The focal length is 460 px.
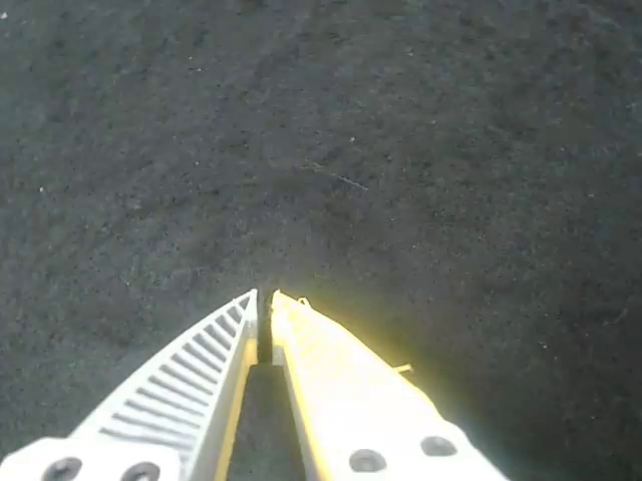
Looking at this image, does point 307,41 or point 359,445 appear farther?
point 307,41

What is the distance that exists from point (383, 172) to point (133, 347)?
0.318 feet

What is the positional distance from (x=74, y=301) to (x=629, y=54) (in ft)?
0.639

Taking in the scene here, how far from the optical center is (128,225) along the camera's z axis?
0.152 m

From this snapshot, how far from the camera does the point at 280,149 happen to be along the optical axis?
0.150 metres

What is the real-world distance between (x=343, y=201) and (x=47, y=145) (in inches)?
4.15

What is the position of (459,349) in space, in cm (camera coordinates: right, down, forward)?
(4.4, 3.4, 13.4)

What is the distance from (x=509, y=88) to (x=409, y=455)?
0.120 metres

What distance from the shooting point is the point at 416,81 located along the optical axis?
0.149 m

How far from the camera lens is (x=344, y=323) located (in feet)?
0.456

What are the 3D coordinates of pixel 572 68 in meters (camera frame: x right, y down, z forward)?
(0.083, -0.053, 0.145)

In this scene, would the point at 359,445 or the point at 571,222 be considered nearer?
the point at 359,445

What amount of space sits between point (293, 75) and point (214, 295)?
77mm

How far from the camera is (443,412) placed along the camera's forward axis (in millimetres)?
131

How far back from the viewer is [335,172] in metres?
0.147

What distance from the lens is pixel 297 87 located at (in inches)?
6.03

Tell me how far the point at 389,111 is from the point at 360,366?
0.087m

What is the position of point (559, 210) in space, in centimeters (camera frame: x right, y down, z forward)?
(7.5, -0.7, 13.8)

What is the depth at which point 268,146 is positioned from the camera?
0.495 feet

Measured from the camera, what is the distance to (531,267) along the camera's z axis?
13.6 cm

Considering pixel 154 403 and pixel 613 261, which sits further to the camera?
pixel 613 261
